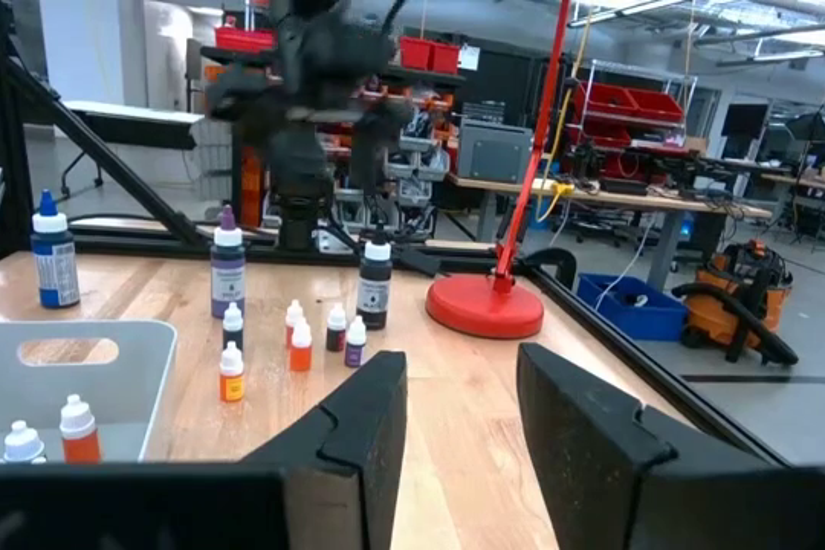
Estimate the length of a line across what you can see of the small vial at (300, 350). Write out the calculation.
True span ≈ 4.6 cm
Endpoints: (299, 370), (303, 320)
Span in the image = √((303 - 299)² + (370 - 320)²) = 50 px
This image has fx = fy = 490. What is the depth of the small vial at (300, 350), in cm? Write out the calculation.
Depth = focal length · true span / span in the image = 490 · 4.6 / 50 = 45.1 cm
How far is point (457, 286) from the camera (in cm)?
63.6
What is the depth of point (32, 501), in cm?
3.5
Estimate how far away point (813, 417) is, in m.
2.215
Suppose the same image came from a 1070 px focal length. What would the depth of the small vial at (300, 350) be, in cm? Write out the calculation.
Depth = focal length · true span / span in the image = 1070 · 4.6 / 50 = 98.4 cm
